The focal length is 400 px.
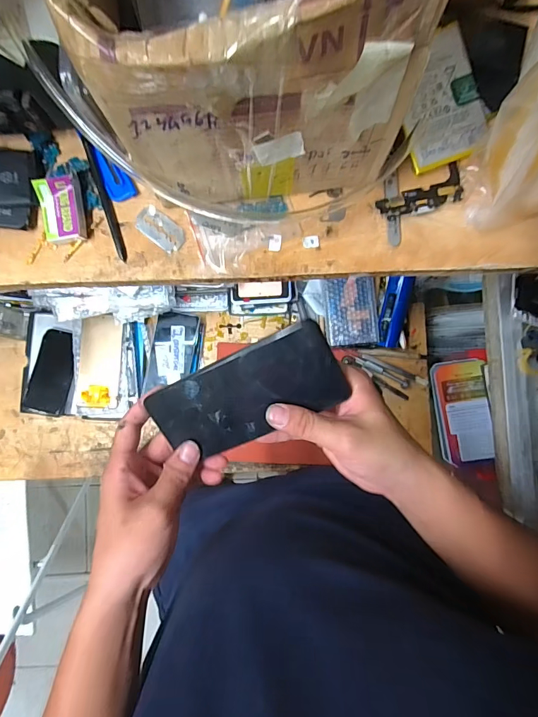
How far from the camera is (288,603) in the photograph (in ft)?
0.913

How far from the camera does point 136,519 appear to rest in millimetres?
308

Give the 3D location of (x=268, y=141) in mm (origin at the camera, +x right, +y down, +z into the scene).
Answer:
(-1, -128, 237)

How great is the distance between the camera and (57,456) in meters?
0.702

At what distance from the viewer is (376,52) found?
0.173 metres

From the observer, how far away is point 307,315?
69.0 centimetres

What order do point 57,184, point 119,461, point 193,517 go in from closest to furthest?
point 57,184, point 119,461, point 193,517

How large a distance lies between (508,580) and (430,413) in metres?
0.403

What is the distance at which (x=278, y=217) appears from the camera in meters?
0.315

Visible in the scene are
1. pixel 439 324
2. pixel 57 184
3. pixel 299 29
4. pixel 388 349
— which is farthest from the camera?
pixel 439 324

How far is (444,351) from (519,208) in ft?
1.722

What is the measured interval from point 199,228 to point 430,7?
199mm

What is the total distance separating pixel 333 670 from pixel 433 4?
0.327 meters

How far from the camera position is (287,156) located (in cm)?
25.7

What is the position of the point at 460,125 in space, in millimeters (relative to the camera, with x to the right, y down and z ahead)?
(143, -173, 300)

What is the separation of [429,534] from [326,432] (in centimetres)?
13.4

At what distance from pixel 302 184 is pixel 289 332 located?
0.360 ft

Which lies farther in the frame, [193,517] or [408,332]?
[408,332]

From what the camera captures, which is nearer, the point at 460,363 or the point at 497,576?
the point at 497,576

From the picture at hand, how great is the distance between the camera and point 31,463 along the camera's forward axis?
70.1cm

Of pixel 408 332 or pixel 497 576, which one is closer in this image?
pixel 497 576

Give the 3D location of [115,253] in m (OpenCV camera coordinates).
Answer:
(-0.121, -0.083, 0.317)

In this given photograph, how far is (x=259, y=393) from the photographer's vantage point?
0.325 meters
